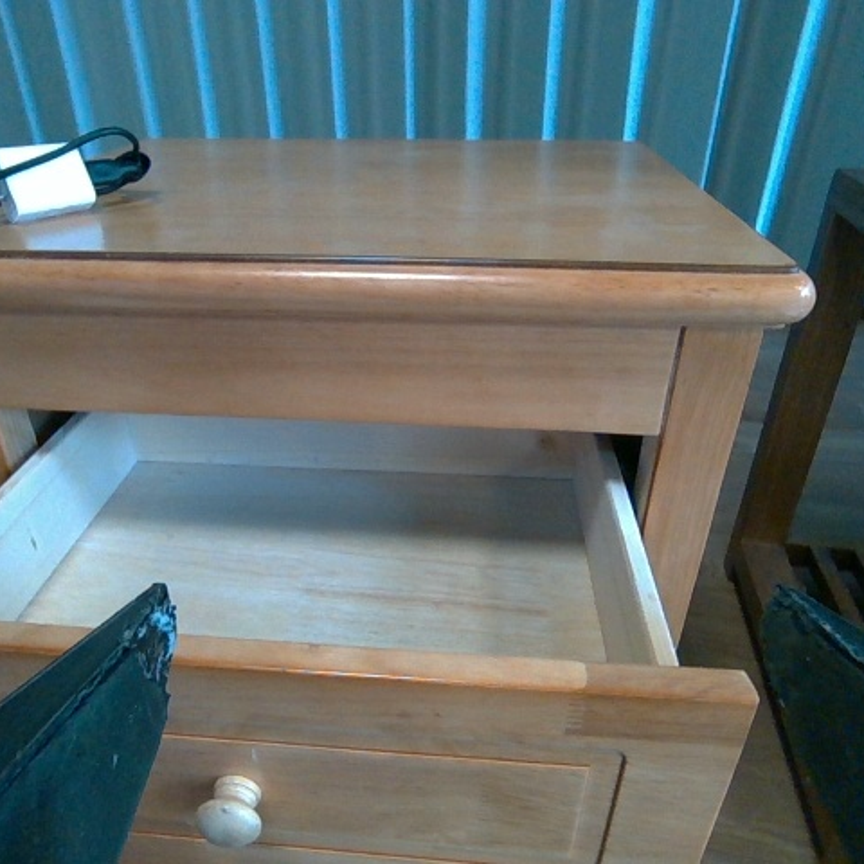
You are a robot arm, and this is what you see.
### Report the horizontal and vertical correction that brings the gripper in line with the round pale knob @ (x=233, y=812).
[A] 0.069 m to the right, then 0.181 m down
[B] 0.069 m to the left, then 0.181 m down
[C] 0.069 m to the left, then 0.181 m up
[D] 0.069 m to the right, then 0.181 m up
B

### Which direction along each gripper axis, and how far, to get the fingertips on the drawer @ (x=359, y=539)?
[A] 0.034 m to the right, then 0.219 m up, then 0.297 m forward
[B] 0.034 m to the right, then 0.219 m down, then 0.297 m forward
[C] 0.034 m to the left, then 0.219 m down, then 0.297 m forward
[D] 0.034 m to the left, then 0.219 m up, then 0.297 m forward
C

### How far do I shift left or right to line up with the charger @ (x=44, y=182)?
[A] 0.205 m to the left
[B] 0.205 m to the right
A

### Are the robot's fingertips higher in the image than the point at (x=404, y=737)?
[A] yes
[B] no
A

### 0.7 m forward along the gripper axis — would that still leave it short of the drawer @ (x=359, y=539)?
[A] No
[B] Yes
A

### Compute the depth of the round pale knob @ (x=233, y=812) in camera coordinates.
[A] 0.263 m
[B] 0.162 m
A

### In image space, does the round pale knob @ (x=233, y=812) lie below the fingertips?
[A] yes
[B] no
A

